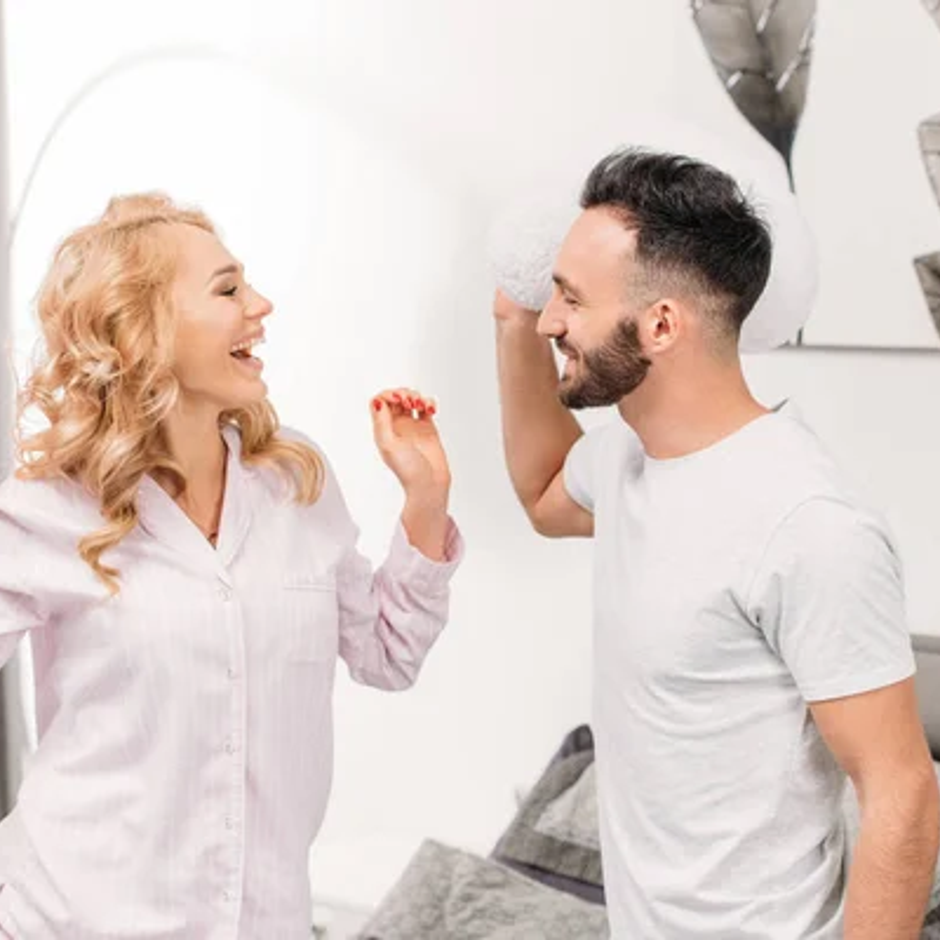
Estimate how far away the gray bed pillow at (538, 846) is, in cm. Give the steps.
Endpoints: (583, 723), (596, 903)
Actual size: about 28.8 cm
Size in pixels = sqrt((596 - 583)^2 + (903 - 723)^2) = 180 px
Focal length: about 1730 px
Depth = focal length * actual size / size in pixels = 1730 * 28.8 / 180 = 276.8 cm
